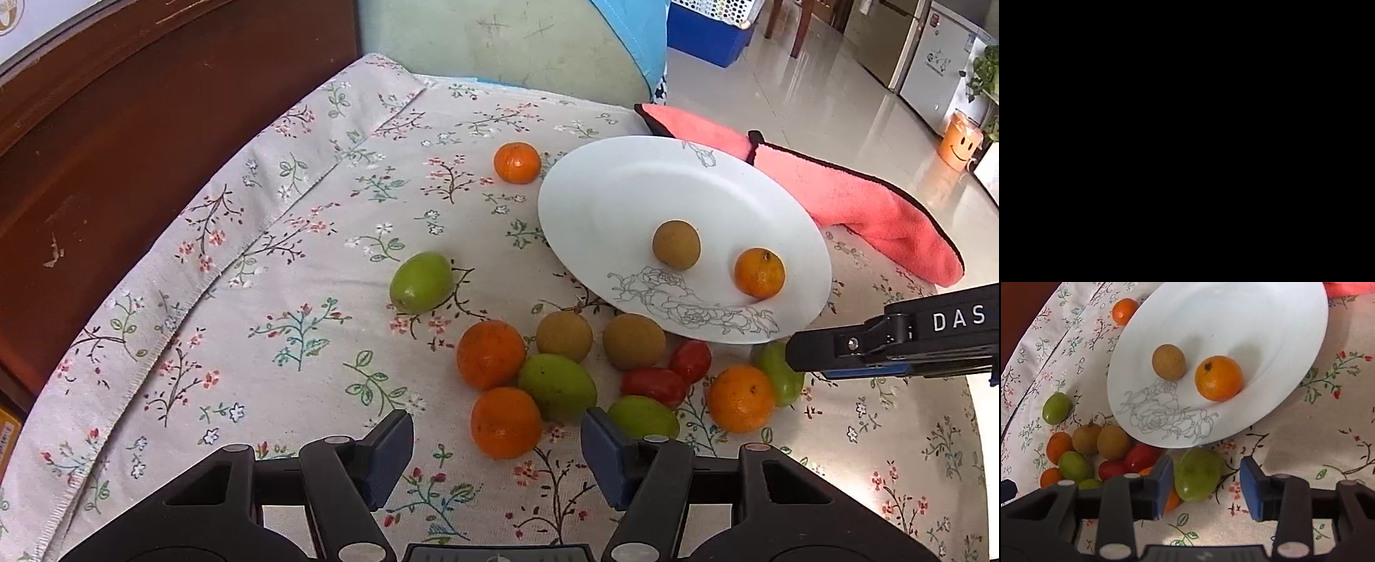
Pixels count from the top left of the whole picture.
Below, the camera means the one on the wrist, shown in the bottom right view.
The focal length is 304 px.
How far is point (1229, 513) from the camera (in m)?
0.174
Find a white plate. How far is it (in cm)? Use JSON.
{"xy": [1248, 301], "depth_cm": 24.9}
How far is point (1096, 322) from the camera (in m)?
0.373
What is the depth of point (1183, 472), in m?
0.176
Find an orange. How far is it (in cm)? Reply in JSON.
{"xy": [1219, 378], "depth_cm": 19.1}
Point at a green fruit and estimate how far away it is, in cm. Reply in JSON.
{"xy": [1198, 472], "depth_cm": 17.4}
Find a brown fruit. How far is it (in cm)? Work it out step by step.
Position in the image: (1169, 362)
Endpoints: (1160, 345), (1177, 380)
Size in pixels = sqrt((1177 - 1160)^2 + (380 - 345)^2) = 39 px
Physical size ≈ 3.0 cm
Depth = focal length * physical size / size in pixels = 304 * 3.0 / 39 = 23.4 cm
